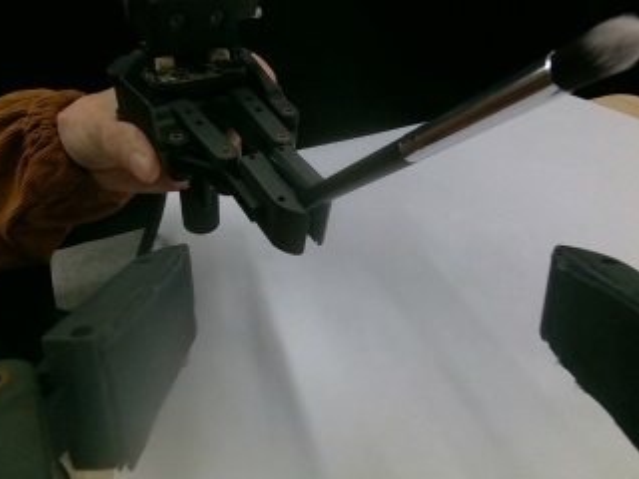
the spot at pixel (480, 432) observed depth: 21 cm.
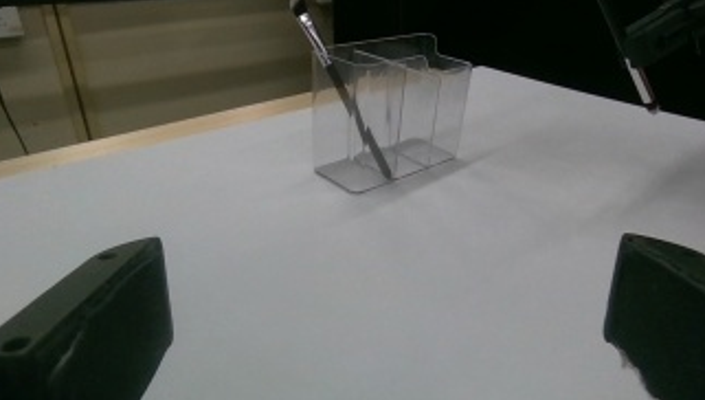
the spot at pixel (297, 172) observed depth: 41 cm.
